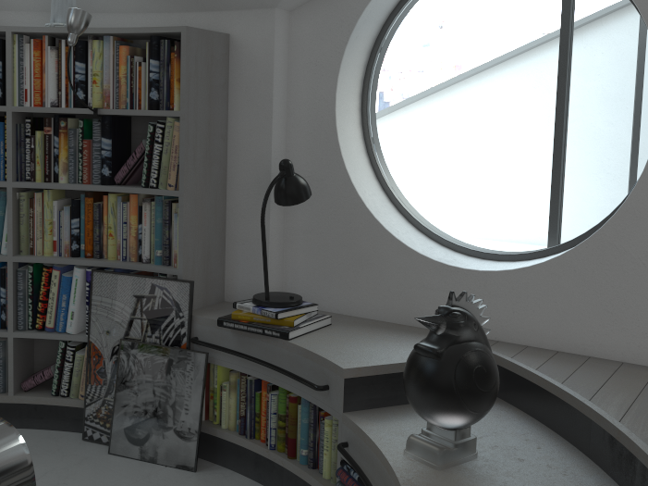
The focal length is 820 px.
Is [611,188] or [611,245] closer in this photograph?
[611,245]

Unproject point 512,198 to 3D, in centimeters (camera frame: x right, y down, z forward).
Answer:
(539, -128, 2350)

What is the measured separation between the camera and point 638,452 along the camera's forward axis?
2.49 metres

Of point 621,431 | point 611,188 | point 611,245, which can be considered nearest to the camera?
point 621,431

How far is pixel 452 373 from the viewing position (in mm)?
2636

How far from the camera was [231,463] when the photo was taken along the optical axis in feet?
12.7

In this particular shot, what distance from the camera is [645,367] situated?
332 centimetres

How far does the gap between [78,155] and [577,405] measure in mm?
2652

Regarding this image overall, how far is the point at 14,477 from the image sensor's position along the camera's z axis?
2.52m

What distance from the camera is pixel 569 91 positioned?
3683 cm

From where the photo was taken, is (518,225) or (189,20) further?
(518,225)

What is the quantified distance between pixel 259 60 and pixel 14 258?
63.0 inches

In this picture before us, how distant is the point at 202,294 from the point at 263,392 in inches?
25.2

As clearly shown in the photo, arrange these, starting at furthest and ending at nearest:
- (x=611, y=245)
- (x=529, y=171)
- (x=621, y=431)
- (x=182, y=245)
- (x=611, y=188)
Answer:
(x=611, y=188) > (x=529, y=171) > (x=182, y=245) > (x=611, y=245) > (x=621, y=431)

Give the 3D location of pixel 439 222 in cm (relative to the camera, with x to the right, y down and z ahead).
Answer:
(339, -60, 2411)

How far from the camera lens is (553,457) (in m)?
2.82

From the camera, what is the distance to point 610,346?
340cm

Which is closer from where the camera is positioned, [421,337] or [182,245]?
[421,337]

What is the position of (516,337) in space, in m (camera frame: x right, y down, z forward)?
(0.84, 0.41, 3.60)

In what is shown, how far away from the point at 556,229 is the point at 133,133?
58.5ft

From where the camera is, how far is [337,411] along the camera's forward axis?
3.21 m

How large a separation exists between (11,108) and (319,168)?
1.57m

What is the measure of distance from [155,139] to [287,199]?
0.75 metres
